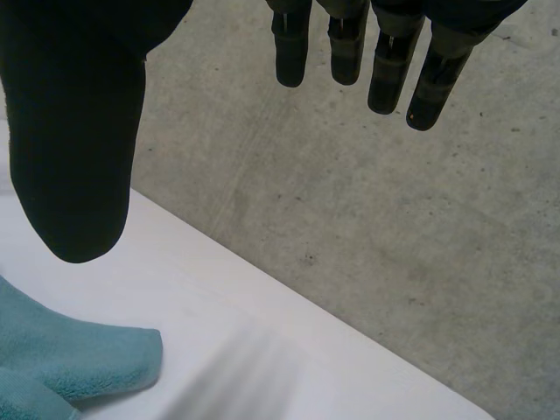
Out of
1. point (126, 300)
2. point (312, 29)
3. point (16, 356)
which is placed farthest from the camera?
point (312, 29)

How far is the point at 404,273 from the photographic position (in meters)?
0.631

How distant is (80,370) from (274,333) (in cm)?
30.0

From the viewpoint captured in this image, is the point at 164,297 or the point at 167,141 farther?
the point at 167,141

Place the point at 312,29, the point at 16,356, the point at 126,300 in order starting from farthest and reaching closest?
the point at 312,29 → the point at 126,300 → the point at 16,356

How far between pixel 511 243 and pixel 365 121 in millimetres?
324

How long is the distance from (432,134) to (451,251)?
20.8 centimetres

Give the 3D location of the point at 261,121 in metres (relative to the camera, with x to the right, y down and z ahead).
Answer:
(-0.031, -0.169, 0.680)

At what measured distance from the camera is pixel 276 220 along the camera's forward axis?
2.273 feet

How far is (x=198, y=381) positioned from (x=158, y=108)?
573 mm

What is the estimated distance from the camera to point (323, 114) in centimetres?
64.3

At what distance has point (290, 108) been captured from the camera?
2.168 feet

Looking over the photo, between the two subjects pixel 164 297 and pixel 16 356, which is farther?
pixel 164 297

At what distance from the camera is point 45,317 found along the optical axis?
308 millimetres

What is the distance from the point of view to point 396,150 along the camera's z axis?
0.612 metres

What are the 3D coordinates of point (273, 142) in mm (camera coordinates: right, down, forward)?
(-7, -127, 677)

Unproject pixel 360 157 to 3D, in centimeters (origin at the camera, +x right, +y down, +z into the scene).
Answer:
(15.4, -9.2, 63.1)

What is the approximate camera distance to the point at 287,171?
675 millimetres

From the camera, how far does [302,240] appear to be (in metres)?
0.681

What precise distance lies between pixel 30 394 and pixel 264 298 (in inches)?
16.12

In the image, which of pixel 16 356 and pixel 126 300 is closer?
pixel 16 356

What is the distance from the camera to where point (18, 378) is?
226 mm

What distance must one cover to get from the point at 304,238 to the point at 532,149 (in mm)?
411
